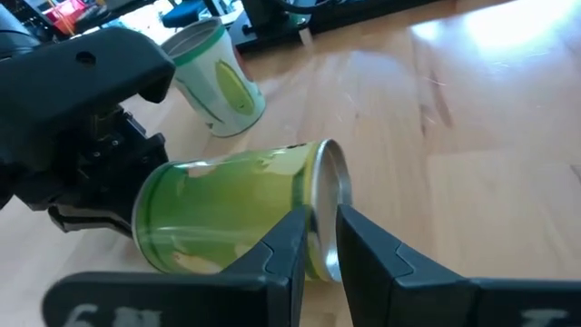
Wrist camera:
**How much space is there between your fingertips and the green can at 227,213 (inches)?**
1.5 inches

